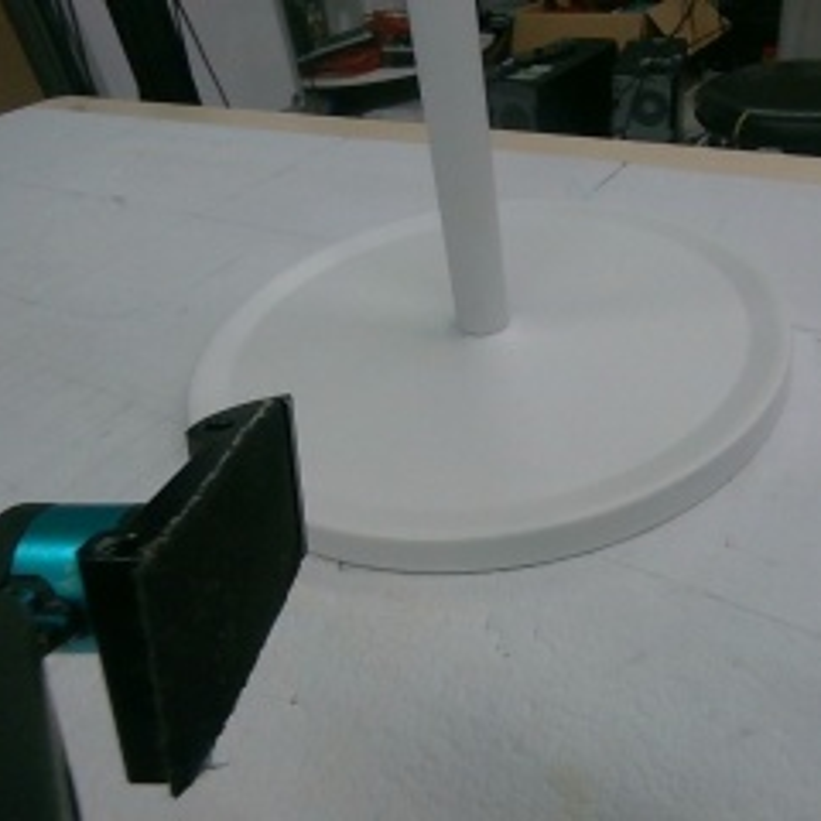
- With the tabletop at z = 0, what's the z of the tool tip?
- 7.4 cm
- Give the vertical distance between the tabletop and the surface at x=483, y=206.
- 5.6 cm
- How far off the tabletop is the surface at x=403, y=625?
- 0.0 cm
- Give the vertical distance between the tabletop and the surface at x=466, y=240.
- 4.6 cm
